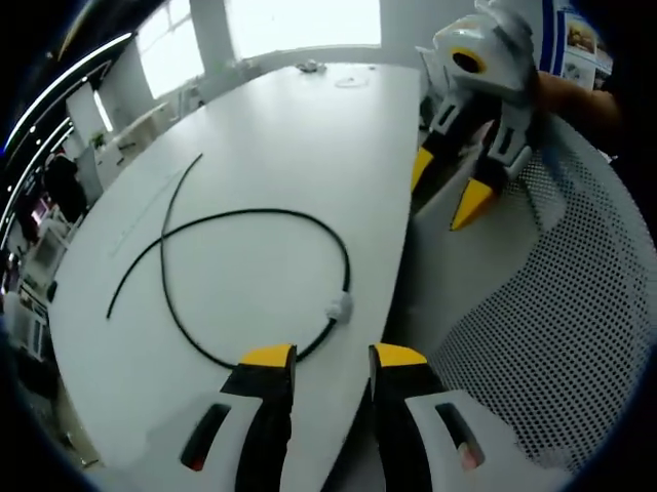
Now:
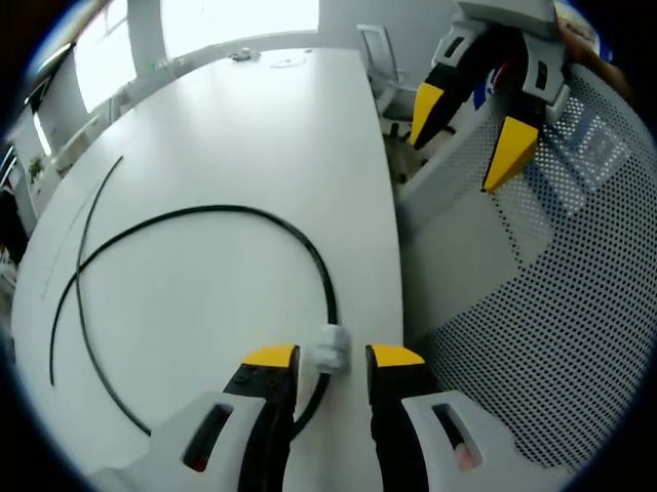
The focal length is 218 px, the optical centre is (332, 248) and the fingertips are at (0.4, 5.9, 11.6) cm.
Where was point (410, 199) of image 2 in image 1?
[422, 218]
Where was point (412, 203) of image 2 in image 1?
[420, 222]
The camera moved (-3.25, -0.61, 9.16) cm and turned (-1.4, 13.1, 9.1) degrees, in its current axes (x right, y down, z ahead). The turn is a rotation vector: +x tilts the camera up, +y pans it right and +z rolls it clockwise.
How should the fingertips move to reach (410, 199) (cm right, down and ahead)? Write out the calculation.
In image 1: (422, 218)
Lens distortion: small
Without the rotation = (422, 218) rotated by (1.4, -13.1, -9.1) degrees = (362, 205)
Disparity in x = 362 - 410 = -48 px
Pixels from centre = 362 - 332 = 30 px
Depth = (focal length × move right - pixels from centre × move ahead) / disparity = (218 × (-3.25) - 30 × 9.16) / (-48) = (-708.5 - 274.8) / (-48) = -983.3 / (-48) = 20.5 cm
Right of the camera ≈ 7.8 cm
Down from the camera ≈ -5.0 cm
Offset = (right, down, depth) - fingertips = (7.8, -5.0, 20.5) - (0.4, 5.9, 11.6) = (7.4, -10.9, 8.9) cm
If I closed now, would that point be between the fingertips? no
